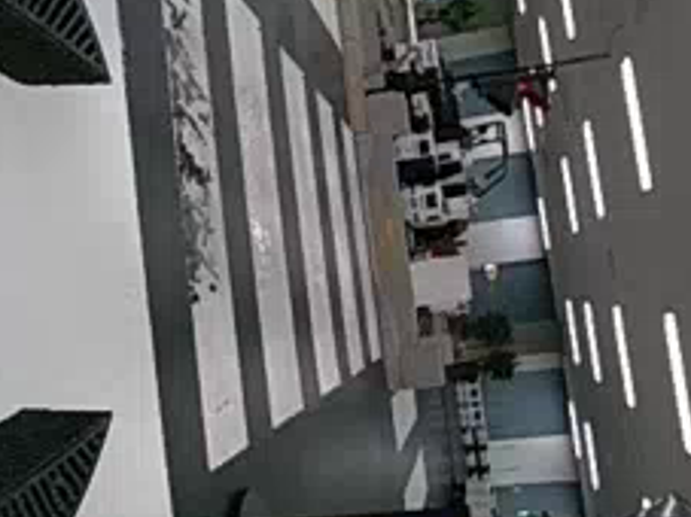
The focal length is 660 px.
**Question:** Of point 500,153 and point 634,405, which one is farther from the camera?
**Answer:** Point 500,153.

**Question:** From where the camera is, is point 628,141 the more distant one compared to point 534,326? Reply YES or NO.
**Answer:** NO.

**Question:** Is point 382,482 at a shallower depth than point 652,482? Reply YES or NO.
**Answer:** YES.

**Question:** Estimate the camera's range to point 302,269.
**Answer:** 4.0m.

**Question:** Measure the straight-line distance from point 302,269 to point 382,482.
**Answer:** 2.4m.

